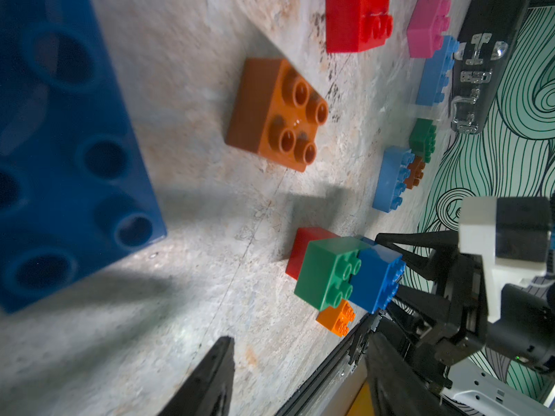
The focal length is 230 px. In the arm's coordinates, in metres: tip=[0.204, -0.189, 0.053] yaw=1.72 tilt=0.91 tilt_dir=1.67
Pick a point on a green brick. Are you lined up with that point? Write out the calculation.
Green brick: at (331, 262)
Spot straight below the gripper: (227, 287)
Error right in the image ≈ 0.042 m
Error up in the image ≈ 0.006 m
Image right, in the arm's axes = (cos(yaw), sin(yaw)) = (cos(1.72), sin(1.72)) = (-0.149, 0.989)
Image up, in the arm's axes = (-sin(yaw), cos(yaw)) = (-0.989, -0.149)
Move = error right * image right + error up * image up = 0.042 * (-0.149, 0.989) + 0.006 * (-0.989, -0.149) = (-0.012, 0.041) m
New position = tip + move = (0.204, -0.189) + (-0.012, 0.041) = (0.192, -0.148) m
Length of the move = sqrt((-0.012)^2 + 0.041^2) = 0.043 m
Lined up (within 0.02 m)? 0.043 >= 0.02, so no
